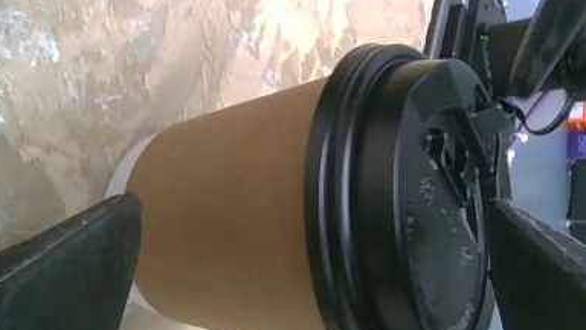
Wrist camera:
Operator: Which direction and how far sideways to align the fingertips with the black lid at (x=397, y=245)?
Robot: 1.9 cm right.
